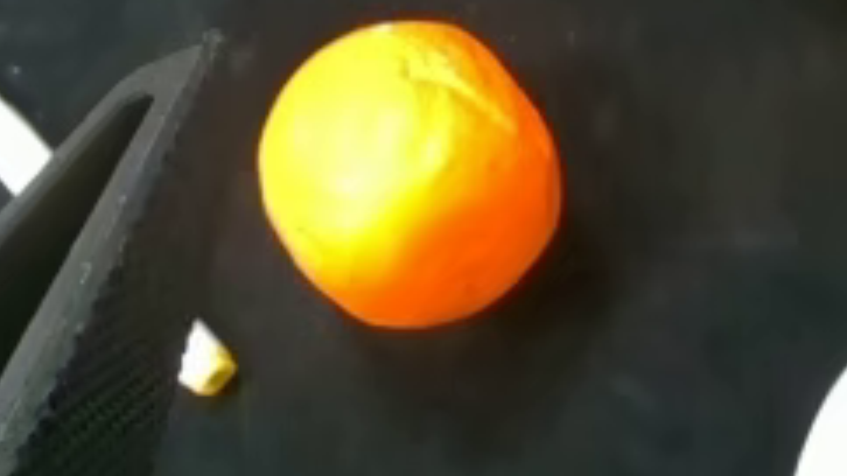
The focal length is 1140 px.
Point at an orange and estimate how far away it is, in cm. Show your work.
Pixel: (407, 173)
Edges: (301, 66), (516, 281)
Span in the image = sqrt((516 - 301)^2 + (281 - 66)^2) = 304 px
Real span ≈ 7.4 cm
Depth = focal length * real span / span in the image = 1140 * 7.4 / 304 = 27.8 cm
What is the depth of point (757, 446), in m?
0.284
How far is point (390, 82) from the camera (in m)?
0.266
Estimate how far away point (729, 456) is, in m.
0.285
